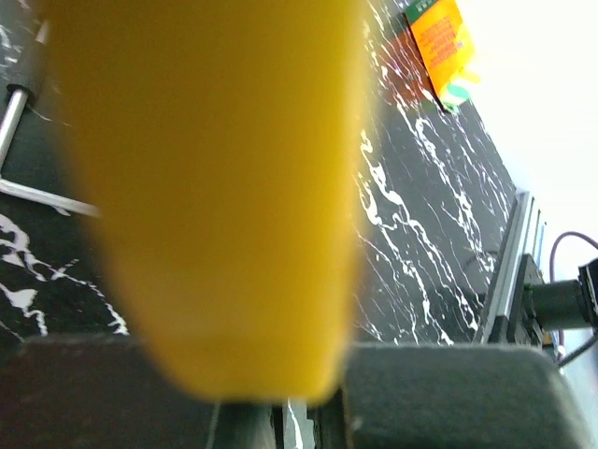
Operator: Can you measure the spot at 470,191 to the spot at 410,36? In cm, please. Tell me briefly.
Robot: Roughly 23.4 cm.
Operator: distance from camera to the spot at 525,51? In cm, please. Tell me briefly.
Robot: It's 59.7 cm away.
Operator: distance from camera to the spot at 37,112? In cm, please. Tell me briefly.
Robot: It's roughly 16.1 cm from the lens.
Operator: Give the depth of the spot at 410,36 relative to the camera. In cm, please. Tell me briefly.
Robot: Around 51.3 cm.
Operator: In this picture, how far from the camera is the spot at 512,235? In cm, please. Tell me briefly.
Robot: I'd say 57.5 cm.
